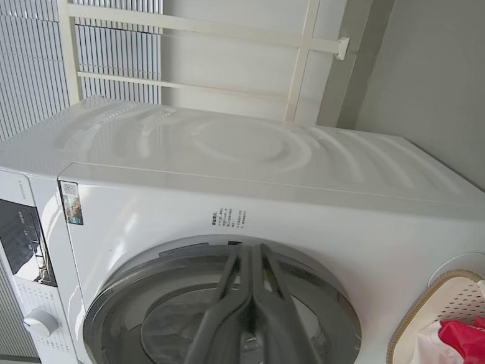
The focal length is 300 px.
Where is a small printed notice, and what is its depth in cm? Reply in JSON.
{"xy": [227, 218], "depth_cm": 42.3}
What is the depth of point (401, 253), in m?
0.46
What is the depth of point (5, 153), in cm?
44.6
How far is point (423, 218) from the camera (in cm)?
42.2
